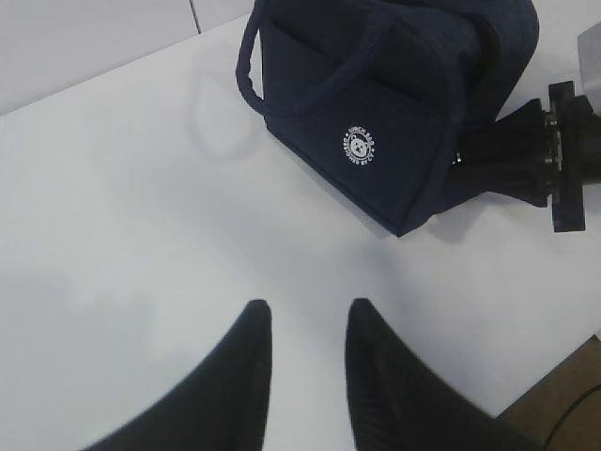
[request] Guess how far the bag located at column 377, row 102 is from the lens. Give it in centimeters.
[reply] Approx. 33.4cm.
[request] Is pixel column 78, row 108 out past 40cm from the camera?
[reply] Yes.
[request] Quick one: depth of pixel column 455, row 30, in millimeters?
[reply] Approx. 295mm.
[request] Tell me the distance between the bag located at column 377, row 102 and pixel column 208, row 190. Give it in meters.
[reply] Approx. 0.202m.
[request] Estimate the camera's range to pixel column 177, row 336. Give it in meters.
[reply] Approx. 0.370m.
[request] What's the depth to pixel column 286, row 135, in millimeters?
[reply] Approx. 462mm.
